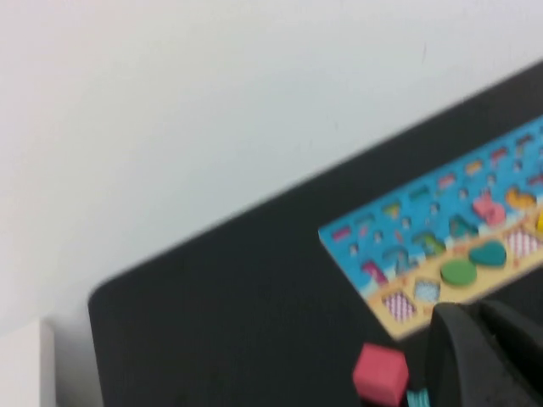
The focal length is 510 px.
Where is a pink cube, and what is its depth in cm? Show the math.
Position in the image: (380, 373)
Opposite edges: (355, 367), (406, 384)
Size in the image = √((406 − 355)² + (384 − 367)²) = 54 px
True size ≈ 4.5 cm
Distance = focal length × true size ÷ size in the image = 510 × 4.5 ÷ 54 = 42.5 cm
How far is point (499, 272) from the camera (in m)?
0.51
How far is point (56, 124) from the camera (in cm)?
52.0
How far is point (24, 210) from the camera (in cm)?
55.5
